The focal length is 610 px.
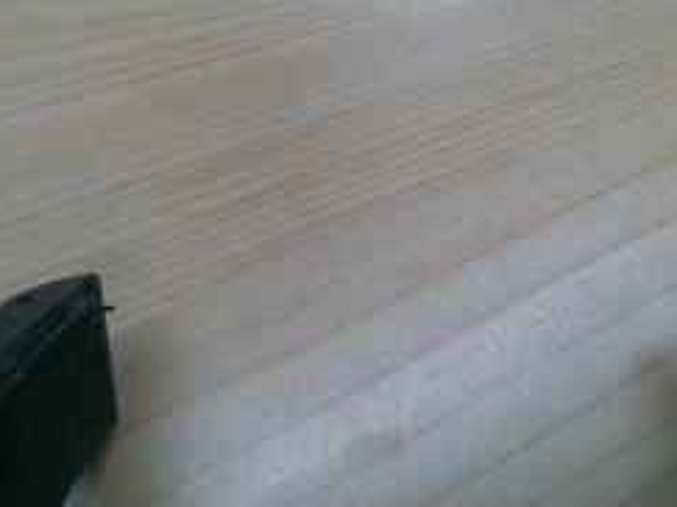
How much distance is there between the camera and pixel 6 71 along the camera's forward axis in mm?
131

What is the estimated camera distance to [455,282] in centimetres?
10.6

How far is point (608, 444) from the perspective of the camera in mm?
93

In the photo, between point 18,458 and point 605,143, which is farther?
point 605,143

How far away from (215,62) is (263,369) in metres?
0.069

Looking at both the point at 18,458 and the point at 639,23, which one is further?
the point at 639,23

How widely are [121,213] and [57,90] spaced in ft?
0.117

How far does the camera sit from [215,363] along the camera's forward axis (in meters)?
0.100

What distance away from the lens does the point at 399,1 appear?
138mm

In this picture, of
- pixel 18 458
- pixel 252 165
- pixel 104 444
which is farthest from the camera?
pixel 252 165

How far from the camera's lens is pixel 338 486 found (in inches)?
3.59

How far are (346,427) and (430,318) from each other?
0.076 ft

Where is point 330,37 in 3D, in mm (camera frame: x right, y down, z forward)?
(-2, -47, 133)

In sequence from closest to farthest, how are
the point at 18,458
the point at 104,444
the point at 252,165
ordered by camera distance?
the point at 18,458 < the point at 104,444 < the point at 252,165

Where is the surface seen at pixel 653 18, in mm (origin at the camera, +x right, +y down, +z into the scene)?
(70, -52, 134)

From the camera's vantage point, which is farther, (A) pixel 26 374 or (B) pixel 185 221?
(B) pixel 185 221

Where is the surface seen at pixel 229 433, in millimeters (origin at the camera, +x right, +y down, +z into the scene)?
(-17, 28, 95)

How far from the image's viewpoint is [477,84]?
0.414 feet

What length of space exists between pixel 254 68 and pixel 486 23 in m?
0.052

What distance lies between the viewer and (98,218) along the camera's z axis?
113 millimetres

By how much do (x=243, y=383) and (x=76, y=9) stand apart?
0.098 meters

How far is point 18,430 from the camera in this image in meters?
0.064
